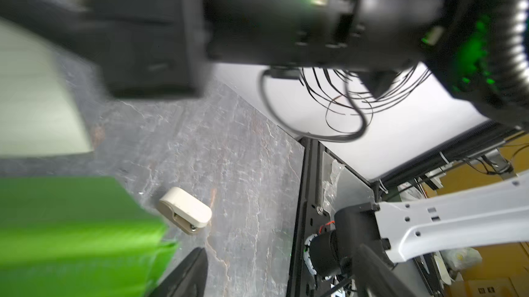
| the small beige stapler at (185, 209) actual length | 6.4 centimeters |
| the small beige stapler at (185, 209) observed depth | 25.5 centimeters |
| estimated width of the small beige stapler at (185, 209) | 4.3 centimeters |
